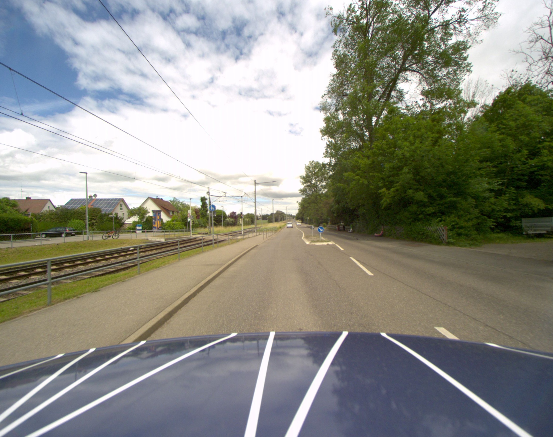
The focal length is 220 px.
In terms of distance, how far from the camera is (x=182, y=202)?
245 feet

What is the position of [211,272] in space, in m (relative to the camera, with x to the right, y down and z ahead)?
(-2.13, 1.75, 6.92)

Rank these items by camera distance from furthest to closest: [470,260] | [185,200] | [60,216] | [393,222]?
1. [185,200]
2. [60,216]
3. [393,222]
4. [470,260]

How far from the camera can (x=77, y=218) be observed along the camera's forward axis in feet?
110

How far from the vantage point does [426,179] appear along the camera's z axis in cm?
1507

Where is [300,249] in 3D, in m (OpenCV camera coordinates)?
(1.40, 1.83, 12.67)

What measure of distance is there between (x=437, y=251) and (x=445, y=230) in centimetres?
185

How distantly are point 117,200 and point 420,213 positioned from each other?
71188 millimetres

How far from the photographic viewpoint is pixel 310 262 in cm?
857

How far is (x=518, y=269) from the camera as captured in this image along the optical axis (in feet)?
24.4

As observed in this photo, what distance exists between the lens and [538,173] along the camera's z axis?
16579 mm

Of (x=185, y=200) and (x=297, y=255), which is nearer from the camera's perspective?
(x=297, y=255)

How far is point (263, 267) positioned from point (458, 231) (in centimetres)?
1280

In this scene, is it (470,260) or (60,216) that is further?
(60,216)

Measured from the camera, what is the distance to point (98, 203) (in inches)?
2318

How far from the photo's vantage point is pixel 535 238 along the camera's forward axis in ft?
49.8

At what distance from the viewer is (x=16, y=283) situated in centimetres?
843

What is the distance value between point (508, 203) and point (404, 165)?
29.9ft

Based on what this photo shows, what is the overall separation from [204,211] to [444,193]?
168 feet

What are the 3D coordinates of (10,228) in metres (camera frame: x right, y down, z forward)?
(-25.45, 0.97, 20.18)

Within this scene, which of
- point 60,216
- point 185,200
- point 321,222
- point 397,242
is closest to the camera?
point 397,242

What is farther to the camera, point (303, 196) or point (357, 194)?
point (303, 196)

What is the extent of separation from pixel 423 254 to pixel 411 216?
5276mm
